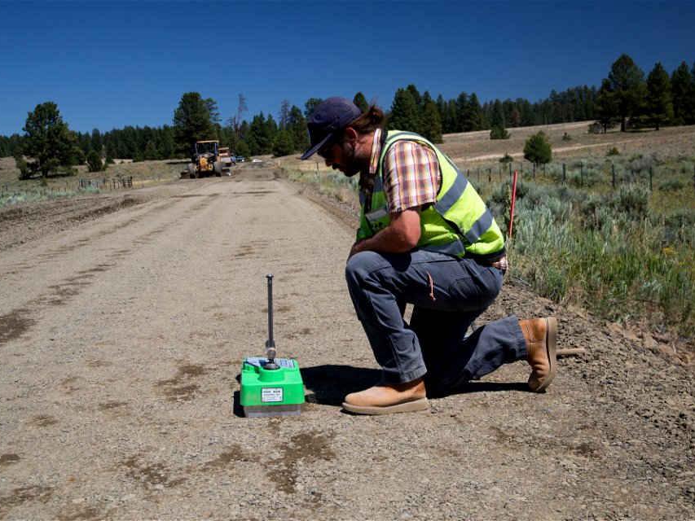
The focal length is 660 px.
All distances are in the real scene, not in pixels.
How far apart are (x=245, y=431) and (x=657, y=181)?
2366 cm

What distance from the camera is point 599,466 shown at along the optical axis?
2964 mm

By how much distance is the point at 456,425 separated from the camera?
349 cm

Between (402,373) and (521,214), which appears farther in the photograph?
(521,214)

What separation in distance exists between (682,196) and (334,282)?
1559 cm

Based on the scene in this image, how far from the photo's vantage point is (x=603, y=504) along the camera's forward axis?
2640 millimetres

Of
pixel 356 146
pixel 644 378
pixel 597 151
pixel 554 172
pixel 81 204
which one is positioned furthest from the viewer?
pixel 597 151

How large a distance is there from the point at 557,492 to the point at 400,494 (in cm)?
65

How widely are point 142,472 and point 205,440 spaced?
0.40 m

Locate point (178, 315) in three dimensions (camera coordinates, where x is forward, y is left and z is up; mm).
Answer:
(6009, 1525, -497)

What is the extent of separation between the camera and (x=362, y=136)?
11.3ft

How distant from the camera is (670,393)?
3.83 m

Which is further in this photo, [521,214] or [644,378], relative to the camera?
[521,214]

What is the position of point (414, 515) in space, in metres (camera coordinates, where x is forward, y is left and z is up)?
(2.58, -0.26, -1.00)

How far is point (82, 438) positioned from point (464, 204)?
228 centimetres

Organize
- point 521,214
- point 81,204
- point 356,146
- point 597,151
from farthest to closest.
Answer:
point 597,151
point 81,204
point 521,214
point 356,146

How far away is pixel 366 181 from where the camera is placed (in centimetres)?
358

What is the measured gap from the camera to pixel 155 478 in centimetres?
293

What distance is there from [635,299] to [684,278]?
68 centimetres

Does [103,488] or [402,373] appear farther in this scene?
[402,373]

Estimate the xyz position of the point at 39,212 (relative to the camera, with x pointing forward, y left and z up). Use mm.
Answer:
(20279, 9385, 1478)

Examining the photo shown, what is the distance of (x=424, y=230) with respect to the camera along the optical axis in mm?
3491

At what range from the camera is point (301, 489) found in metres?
2.82
